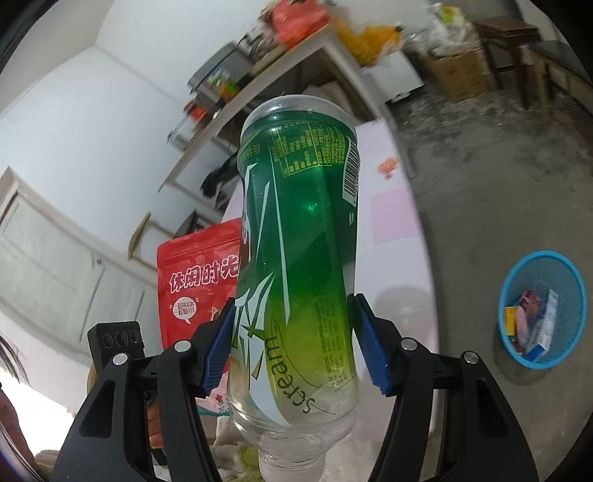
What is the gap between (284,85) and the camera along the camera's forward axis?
1.438m

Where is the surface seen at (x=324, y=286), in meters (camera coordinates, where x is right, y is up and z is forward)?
(0.012, -0.018, 0.092)

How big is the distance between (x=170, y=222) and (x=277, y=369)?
1.858 metres

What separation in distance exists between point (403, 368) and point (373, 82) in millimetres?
1599

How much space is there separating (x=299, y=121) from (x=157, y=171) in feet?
6.459

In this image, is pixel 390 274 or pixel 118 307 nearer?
pixel 390 274

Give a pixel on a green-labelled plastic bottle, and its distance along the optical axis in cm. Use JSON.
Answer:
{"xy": [297, 260], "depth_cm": 9.1}

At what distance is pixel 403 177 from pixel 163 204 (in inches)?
70.13

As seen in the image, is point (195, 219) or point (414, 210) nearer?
point (414, 210)

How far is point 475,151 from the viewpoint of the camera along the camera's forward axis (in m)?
0.691

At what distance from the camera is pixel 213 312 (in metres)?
0.184

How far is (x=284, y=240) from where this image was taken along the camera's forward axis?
92mm

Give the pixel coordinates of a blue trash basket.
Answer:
(519, 356)

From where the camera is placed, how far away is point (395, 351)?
0.234 ft

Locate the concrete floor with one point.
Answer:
(493, 178)

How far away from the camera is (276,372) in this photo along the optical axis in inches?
3.20

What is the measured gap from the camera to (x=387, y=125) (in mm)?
429

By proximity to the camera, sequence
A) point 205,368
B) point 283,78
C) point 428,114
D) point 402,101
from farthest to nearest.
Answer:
point 283,78 > point 402,101 > point 428,114 > point 205,368

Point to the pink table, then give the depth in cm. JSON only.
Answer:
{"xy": [393, 219], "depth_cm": 31.1}

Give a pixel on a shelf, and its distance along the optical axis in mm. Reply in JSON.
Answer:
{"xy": [262, 78], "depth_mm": 606}

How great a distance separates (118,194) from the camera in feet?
4.347

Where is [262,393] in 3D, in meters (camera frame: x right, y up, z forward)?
(-0.014, -0.063, 0.081)
